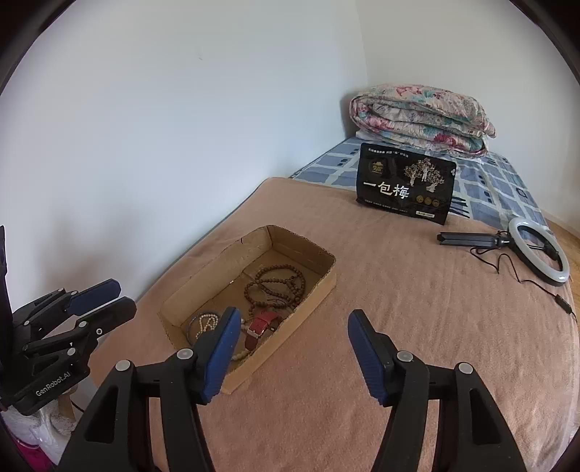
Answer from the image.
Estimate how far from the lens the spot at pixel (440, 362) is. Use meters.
The depth is 0.236m.

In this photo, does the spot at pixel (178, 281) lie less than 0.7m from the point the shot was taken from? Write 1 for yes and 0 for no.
1

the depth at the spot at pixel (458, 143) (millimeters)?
Somewhere near 738mm.

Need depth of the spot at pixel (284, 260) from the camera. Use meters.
0.424m from the camera.

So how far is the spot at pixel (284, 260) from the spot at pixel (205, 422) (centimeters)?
It's about 31.5cm.

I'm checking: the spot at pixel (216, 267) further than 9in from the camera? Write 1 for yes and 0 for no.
1

